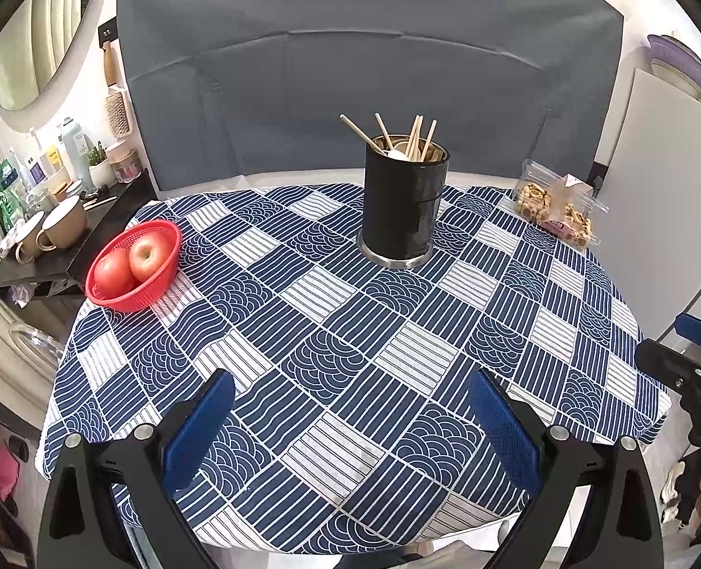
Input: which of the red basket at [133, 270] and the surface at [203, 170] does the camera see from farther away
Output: I'd go with the surface at [203, 170].
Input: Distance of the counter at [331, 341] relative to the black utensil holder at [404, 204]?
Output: approx 18.3 centimetres
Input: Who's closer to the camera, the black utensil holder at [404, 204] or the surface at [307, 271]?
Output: That would be the black utensil holder at [404, 204].
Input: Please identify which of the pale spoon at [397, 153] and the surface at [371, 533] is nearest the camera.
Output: Closer: the surface at [371, 533]
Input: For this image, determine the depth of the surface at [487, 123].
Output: Approximately 52.2 centimetres.
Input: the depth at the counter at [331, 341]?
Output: Somewhere near 32.9 centimetres.
